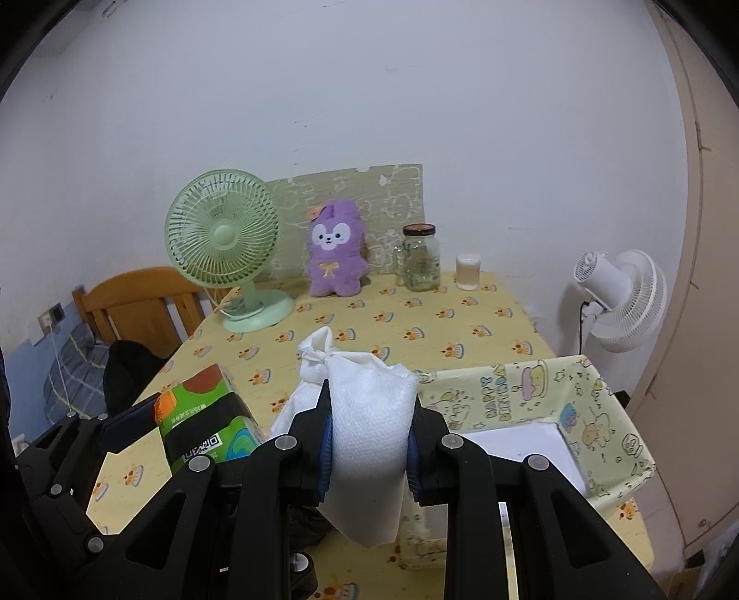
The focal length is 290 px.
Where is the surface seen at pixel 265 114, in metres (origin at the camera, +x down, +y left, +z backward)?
(-0.498, 0.251, -0.540)

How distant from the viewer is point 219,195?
39.6cm

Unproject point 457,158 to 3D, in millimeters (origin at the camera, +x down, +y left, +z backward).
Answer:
(-376, -216, -578)

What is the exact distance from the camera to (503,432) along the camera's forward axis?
265 mm

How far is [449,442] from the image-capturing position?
75 mm

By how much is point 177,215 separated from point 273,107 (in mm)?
385

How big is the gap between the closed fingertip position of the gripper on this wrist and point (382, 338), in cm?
35.1

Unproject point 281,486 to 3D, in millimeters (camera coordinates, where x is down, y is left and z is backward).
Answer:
(44, 22, -62)

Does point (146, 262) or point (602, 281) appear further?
point (146, 262)

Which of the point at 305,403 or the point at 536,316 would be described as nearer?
the point at 305,403

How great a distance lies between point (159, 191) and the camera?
24.70 inches

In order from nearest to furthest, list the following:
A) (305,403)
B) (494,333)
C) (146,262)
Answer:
1. (305,403)
2. (494,333)
3. (146,262)

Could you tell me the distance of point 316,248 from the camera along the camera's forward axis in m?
0.623

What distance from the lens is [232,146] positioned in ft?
1.896

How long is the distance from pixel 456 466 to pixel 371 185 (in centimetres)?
66.4

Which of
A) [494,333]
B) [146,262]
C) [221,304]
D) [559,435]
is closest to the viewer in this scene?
[559,435]

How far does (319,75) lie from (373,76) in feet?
0.426

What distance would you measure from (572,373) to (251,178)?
53.2 cm

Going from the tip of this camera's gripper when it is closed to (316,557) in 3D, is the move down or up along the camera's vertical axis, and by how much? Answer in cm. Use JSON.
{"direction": "down", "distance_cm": 17.6}

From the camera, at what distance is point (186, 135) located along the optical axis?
21.73 inches

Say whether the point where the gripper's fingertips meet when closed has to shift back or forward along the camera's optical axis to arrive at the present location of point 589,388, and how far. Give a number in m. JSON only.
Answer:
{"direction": "forward", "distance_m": 0.079}

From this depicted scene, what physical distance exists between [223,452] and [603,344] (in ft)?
2.680

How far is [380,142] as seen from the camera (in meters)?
0.575

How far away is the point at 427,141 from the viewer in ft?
1.852

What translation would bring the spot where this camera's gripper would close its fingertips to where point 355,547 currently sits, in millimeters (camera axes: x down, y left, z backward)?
(167, 11, -62)

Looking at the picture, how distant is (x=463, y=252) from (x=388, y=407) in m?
0.679

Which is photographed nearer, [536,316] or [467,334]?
[467,334]
